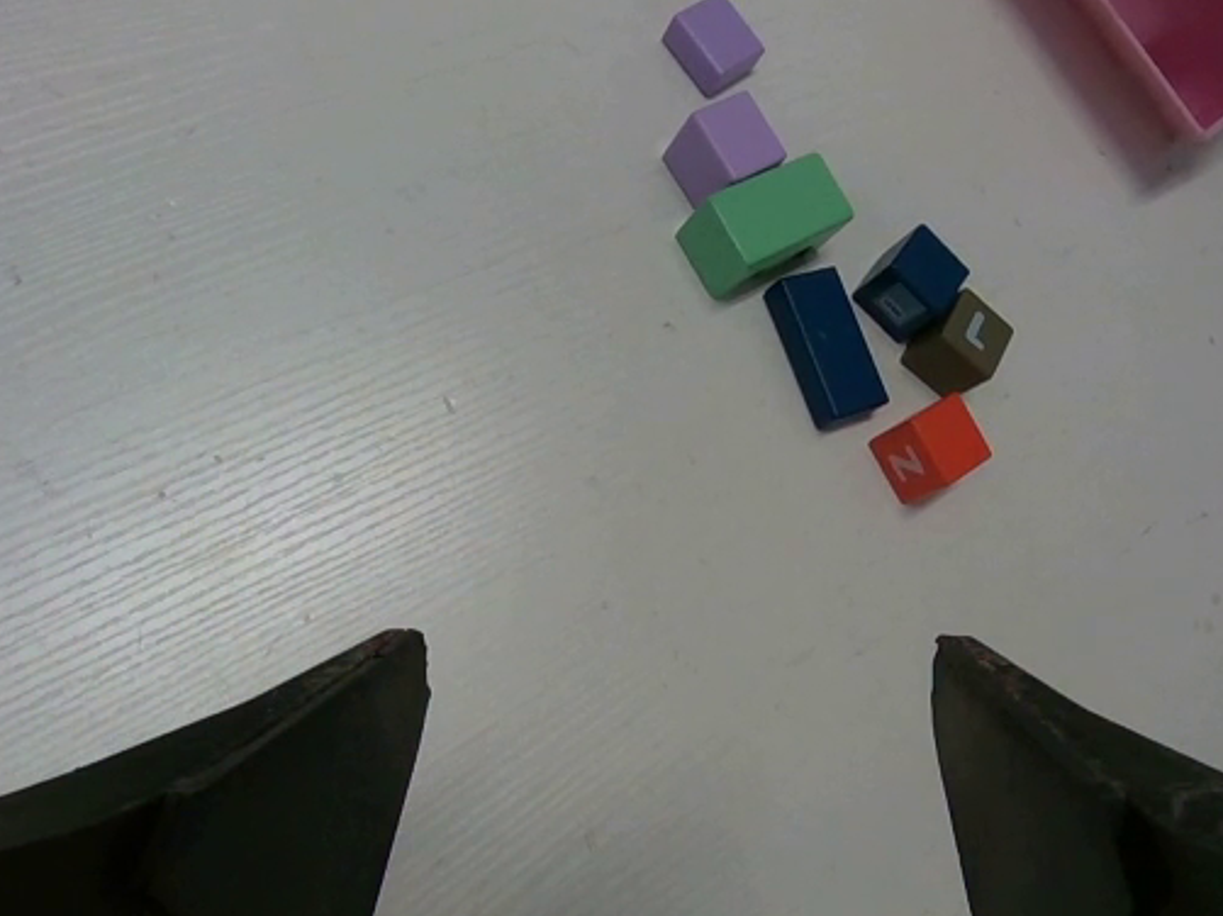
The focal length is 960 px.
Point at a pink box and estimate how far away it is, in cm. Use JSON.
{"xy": [1209, 37], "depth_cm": 51.9}
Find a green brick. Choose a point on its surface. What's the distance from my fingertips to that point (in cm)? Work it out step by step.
Where the fingertips would meet: at (673, 655), depth ≈ 14.9 cm
Green brick: at (783, 210), depth ≈ 36.0 cm
Forward = object depth - fingertip depth = 36.0 - 14.9 = 21.1 cm
Right of the fingertips ≈ 3.4 cm
Down from the fingertips ≈ -14.4 cm
Straight-line distance = √(forward² + right² + down²) = √(21.1² + 3.4² + (-14.4)²) = 25.8 cm
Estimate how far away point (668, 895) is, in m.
0.320
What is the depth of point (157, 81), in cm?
30.0
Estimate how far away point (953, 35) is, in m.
0.462
